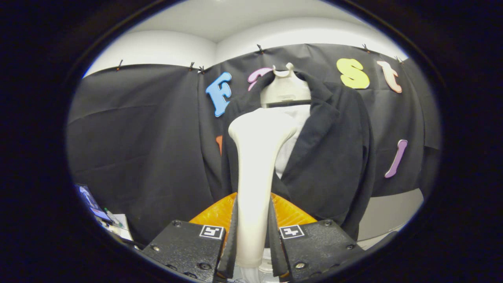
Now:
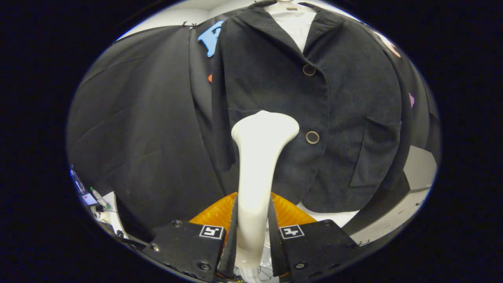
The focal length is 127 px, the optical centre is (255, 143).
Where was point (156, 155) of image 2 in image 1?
[169, 198]
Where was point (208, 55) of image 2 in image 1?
[216, 114]
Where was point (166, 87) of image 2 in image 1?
[178, 143]
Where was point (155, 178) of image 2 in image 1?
[165, 215]
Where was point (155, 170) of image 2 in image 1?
[166, 209]
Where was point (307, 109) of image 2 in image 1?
hidden
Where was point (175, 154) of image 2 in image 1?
[186, 200]
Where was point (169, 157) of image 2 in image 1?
[180, 201]
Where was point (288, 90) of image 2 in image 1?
hidden
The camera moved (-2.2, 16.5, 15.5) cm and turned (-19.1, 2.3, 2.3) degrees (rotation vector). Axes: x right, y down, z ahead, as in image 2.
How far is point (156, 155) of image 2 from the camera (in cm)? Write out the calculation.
In image 1: (169, 198)
Lens distortion: too large to triangulate
Depth by eye ≈ 62.5 cm
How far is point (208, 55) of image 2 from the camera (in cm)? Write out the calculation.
In image 1: (216, 114)
Lens distortion: too large to triangulate
Depth by eye ≈ 58.2 cm
